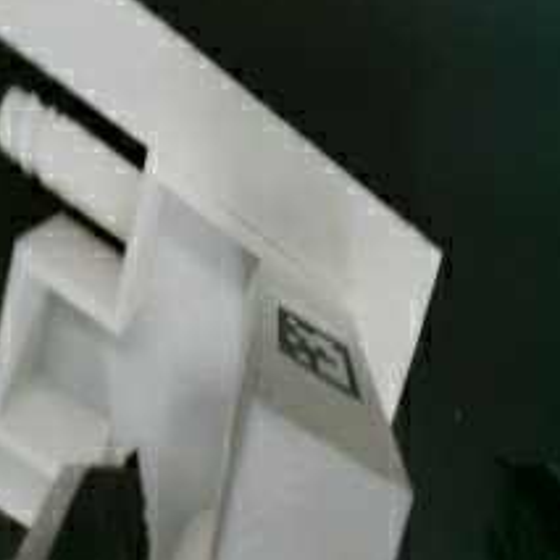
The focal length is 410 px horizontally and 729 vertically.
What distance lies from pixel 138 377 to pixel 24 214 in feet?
0.172

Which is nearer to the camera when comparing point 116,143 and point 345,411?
point 345,411

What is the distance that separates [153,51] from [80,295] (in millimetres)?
49

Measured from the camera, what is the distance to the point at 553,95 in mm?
154

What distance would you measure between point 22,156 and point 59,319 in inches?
1.53

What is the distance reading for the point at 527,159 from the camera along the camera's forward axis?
157 mm

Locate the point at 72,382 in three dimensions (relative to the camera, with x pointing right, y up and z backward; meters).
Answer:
(-0.079, -0.022, -0.161)

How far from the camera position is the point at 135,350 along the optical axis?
16.0 centimetres

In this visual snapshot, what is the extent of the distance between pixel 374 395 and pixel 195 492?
0.100m

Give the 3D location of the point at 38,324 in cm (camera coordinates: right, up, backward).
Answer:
(-8.6, -0.9, -15.1)

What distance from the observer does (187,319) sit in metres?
0.159

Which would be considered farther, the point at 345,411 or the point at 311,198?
the point at 311,198

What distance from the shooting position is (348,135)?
0.154 meters

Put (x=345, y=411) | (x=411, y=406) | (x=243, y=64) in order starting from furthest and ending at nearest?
(x=411, y=406), (x=243, y=64), (x=345, y=411)

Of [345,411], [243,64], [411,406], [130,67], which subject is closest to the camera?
[345,411]

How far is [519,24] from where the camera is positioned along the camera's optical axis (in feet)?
0.492

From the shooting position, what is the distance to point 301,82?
0.494ft

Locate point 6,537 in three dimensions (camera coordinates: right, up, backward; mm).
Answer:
(-111, -59, -171)

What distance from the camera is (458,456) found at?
0.571ft

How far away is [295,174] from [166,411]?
0.078 meters

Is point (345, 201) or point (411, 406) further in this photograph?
point (411, 406)

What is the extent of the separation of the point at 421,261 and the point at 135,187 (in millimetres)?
94

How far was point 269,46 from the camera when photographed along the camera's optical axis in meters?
0.148
